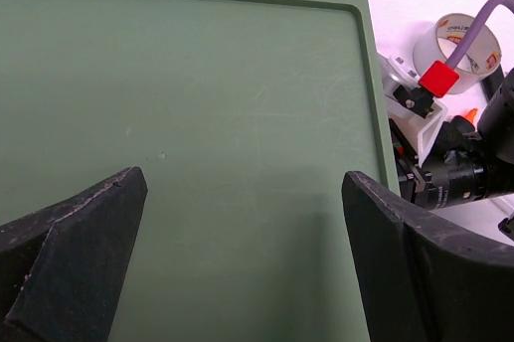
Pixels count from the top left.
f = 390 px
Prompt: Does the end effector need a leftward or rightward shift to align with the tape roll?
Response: Right

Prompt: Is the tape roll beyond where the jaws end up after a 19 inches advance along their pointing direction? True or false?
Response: False

